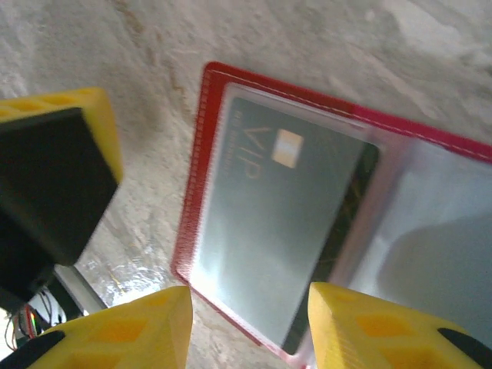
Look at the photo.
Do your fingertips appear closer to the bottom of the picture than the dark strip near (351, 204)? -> Yep
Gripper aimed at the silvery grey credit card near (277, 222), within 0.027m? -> Yep
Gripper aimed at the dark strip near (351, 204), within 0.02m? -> Nope
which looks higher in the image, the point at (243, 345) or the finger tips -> The finger tips
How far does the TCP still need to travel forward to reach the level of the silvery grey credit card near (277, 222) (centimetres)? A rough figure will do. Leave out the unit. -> 3
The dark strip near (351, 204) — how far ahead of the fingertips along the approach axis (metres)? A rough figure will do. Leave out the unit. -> 0.02
